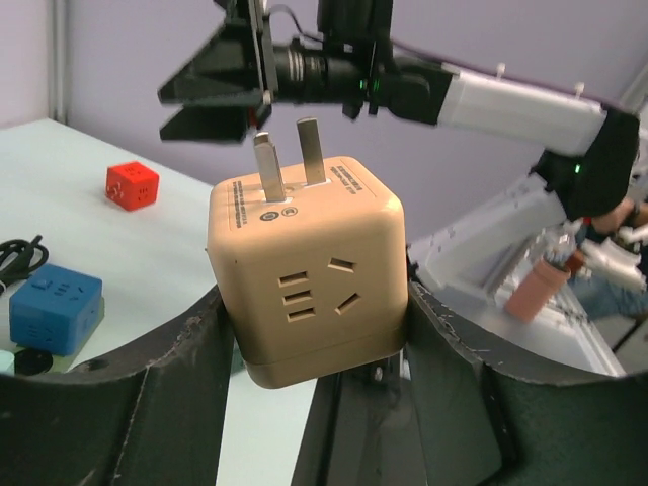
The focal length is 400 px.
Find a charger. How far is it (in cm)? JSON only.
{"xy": [307, 237], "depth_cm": 10.7}
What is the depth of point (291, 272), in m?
0.11
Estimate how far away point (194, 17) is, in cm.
73.3
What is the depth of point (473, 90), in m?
0.40
